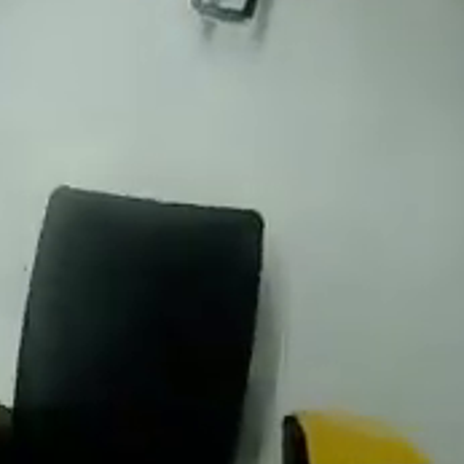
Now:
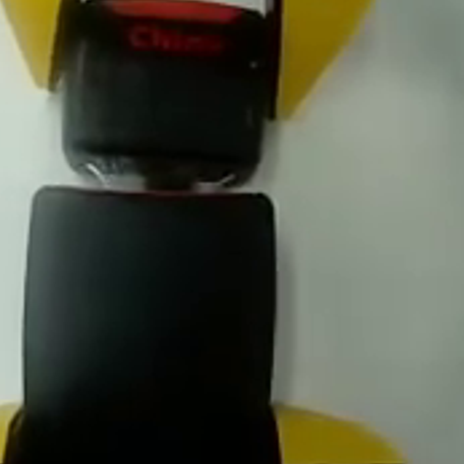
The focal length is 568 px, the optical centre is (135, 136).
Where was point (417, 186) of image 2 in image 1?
[419, 229]
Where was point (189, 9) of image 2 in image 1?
moved
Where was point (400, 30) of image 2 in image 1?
[415, 84]
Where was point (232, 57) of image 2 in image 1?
moved
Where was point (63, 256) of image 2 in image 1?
[77, 253]
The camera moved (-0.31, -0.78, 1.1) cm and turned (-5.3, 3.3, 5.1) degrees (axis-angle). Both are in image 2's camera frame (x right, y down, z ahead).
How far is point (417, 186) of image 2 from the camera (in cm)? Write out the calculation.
Match in image 1: (419, 229)
Lens distortion: too large to triangulate
Estimated depth ~ 14.3 cm
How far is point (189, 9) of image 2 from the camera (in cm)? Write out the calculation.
Match in image 1: it moved, so can't triangulate
Estimated depth ~ 13.4 cm
